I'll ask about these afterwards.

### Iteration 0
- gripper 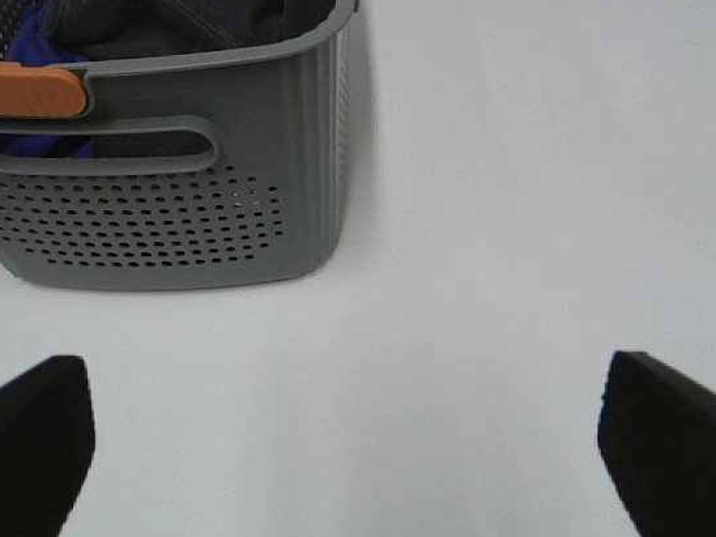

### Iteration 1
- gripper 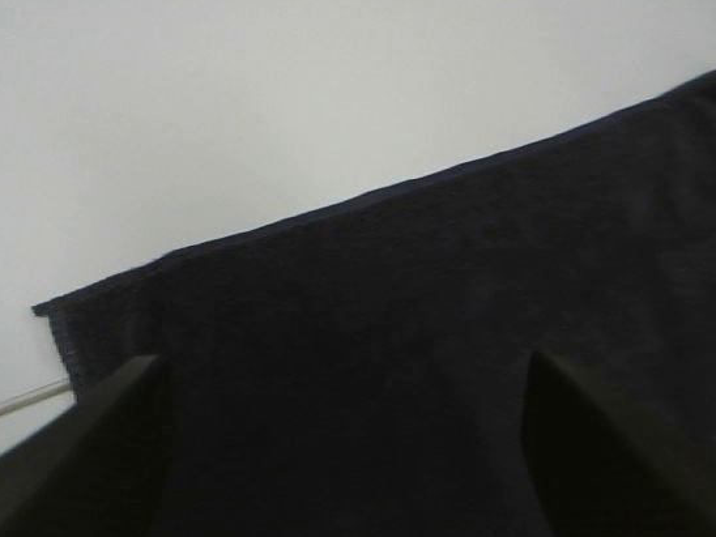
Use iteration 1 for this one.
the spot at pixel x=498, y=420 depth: 22 centimeters
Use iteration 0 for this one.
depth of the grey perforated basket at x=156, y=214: 36 centimeters
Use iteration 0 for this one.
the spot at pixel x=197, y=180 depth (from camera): 34 centimeters
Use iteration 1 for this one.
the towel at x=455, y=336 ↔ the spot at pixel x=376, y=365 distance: 3 centimeters
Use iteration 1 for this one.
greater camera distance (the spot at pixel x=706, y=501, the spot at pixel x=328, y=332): the spot at pixel x=328, y=332
